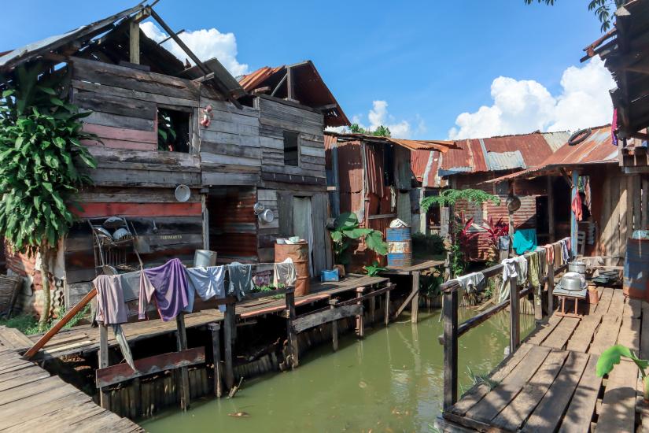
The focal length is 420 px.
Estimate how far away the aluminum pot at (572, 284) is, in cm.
759.4
